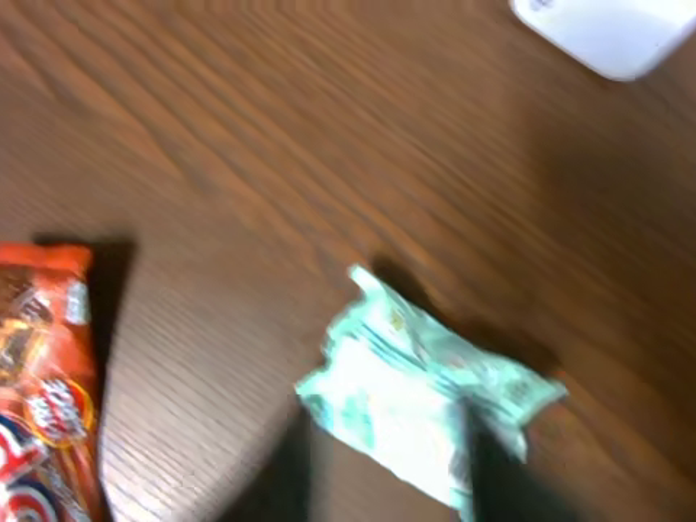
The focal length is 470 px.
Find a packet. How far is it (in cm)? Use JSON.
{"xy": [395, 386], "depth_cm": 20.7}
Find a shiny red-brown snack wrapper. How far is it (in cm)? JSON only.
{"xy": [36, 379], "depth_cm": 20.3}
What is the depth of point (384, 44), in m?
0.27
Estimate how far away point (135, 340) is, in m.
0.23
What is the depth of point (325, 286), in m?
0.25
